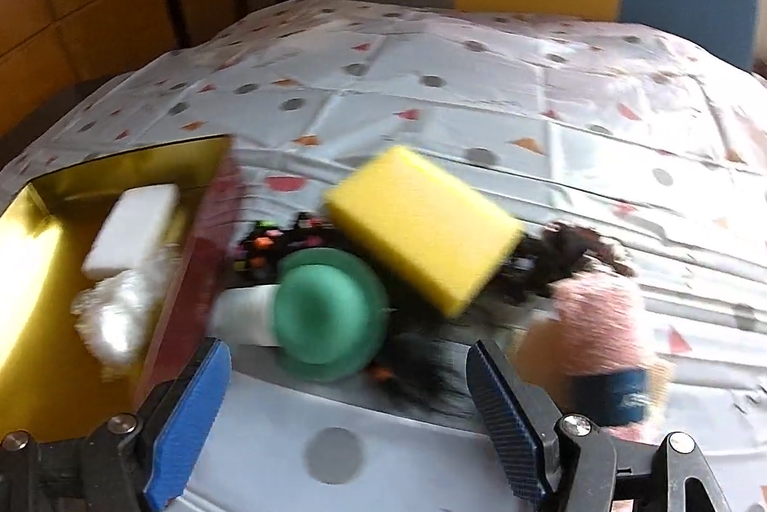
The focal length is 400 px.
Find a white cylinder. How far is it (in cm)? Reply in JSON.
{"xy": [244, 316], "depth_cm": 21.5}
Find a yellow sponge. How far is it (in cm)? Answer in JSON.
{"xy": [422, 228], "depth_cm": 21.8}
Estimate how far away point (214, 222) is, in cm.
26.7
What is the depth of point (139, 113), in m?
0.517
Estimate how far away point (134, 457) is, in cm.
6.5
